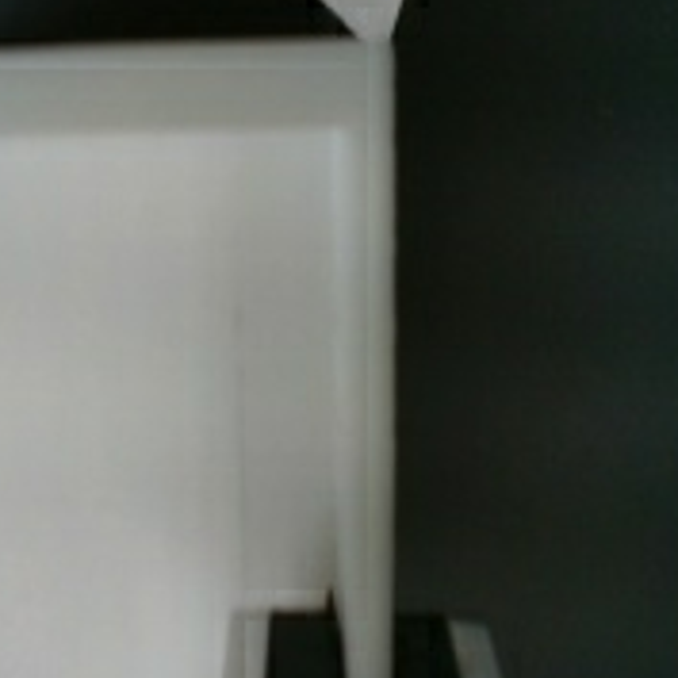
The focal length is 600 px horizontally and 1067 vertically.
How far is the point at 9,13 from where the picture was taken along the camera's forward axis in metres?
0.166

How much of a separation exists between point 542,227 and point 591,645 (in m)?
0.081

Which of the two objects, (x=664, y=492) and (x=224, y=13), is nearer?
(x=224, y=13)

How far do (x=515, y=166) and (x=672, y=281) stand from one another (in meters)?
0.053

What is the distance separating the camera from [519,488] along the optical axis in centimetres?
19.6

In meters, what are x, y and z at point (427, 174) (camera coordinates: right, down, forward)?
(0.026, -0.028, 0.182)

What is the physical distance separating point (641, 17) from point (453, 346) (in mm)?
76

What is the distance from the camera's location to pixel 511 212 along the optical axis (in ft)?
0.607

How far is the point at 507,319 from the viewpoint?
189 mm

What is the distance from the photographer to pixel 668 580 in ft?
0.665

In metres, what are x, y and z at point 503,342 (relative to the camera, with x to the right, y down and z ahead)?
(0.051, 0.001, 0.190)

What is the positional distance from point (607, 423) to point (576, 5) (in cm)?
7.3

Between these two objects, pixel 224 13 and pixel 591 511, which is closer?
pixel 224 13

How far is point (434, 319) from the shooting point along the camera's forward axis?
0.615 ft

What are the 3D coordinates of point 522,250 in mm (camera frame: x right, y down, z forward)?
(56, -15, 187)

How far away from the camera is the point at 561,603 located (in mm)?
202

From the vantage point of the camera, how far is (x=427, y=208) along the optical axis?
7.20 inches

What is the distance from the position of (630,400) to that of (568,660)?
0.172 feet

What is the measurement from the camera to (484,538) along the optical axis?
197 mm

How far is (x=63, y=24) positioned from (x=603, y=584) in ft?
0.629
